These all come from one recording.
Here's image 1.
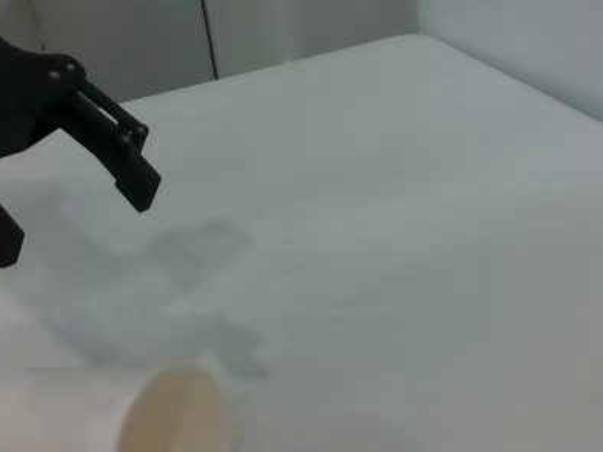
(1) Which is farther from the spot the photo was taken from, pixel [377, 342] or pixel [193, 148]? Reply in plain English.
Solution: Looking at pixel [377, 342] and pixel [193, 148], the one further back is pixel [193, 148].
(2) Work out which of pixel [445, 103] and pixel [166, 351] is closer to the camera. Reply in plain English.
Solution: When pixel [445, 103] and pixel [166, 351] are compared by distance to the camera, the closer is pixel [166, 351].
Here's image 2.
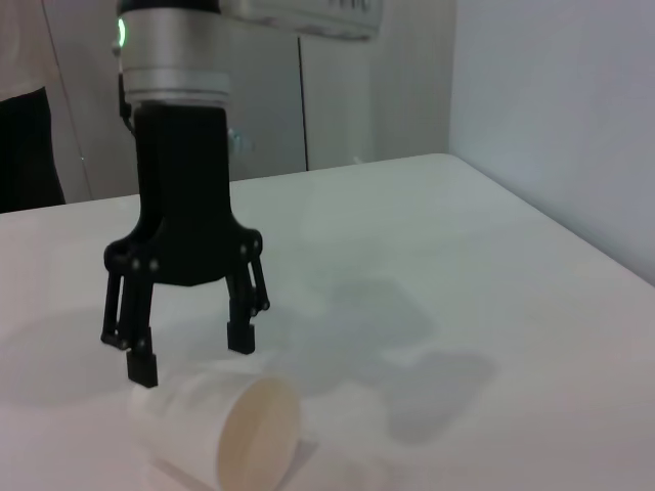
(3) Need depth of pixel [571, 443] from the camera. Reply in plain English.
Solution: In this image, the depth of pixel [571, 443] is roughly 402 millimetres.
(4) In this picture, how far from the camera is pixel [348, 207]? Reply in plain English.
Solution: From the lens, pixel [348, 207] is about 713 millimetres away.
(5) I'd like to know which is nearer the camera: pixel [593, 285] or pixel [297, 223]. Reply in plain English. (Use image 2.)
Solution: The nearer to the camera, of pixel [593, 285] and pixel [297, 223], is pixel [593, 285].
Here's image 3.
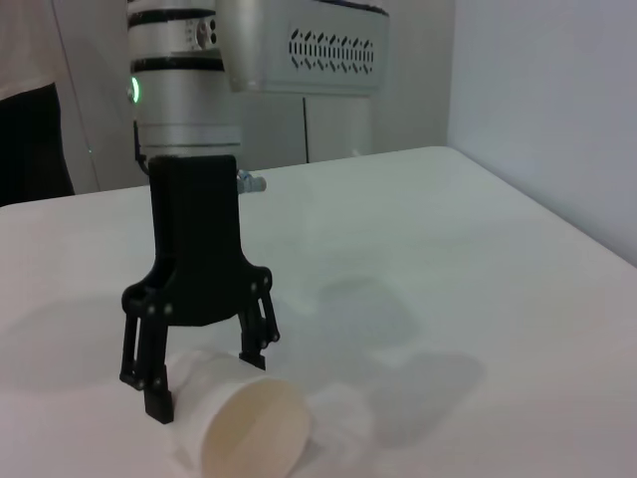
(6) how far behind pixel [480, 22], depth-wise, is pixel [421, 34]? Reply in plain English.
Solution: The camera's distance to pixel [421, 34] is greater than its distance to pixel [480, 22] by 333 millimetres.
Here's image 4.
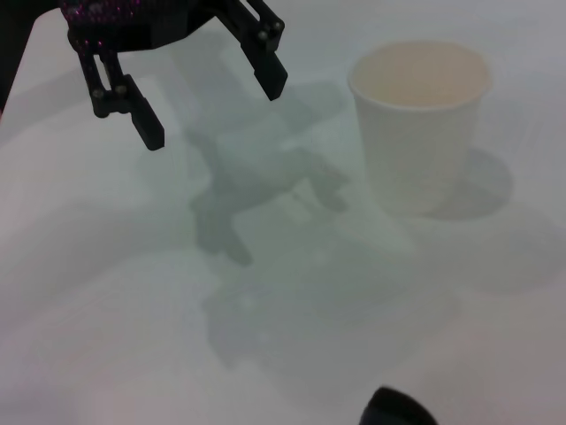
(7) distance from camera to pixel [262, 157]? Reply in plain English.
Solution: The distance from the camera to pixel [262, 157] is 391 millimetres.
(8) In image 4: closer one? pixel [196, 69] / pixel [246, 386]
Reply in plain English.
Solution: Comparing how far pixel [196, 69] and pixel [246, 386] are from the camera, the nearer is pixel [246, 386].
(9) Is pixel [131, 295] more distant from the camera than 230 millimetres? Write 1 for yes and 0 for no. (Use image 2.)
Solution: 1
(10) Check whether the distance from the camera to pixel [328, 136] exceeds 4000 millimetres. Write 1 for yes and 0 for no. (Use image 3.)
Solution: 0
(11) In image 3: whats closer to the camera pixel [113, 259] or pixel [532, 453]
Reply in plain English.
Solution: Between pixel [113, 259] and pixel [532, 453], the one more in the foreground is pixel [532, 453].
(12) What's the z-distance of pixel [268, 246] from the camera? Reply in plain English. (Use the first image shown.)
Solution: Relative to the camera, pixel [268, 246] sits at a depth of 571 millimetres.
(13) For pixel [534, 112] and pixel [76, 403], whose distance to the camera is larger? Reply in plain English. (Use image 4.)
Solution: Depth comparison of pixel [534, 112] and pixel [76, 403]: the farther is pixel [534, 112].
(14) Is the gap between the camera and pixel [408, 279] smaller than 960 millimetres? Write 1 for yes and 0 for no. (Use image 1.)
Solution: 1
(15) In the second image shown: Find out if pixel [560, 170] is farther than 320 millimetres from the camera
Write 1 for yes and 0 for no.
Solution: 1
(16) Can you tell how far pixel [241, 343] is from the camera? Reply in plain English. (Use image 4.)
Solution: The z-distance from the camera to pixel [241, 343] is 281 millimetres.
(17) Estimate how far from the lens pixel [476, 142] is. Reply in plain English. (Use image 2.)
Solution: The z-distance from the camera to pixel [476, 142] is 815 millimetres.
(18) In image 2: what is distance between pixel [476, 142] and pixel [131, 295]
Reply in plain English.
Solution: Between pixel [476, 142] and pixel [131, 295], the distance is 598 millimetres.
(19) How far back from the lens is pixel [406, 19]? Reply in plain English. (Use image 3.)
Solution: The range from the camera to pixel [406, 19] is 1121 millimetres.
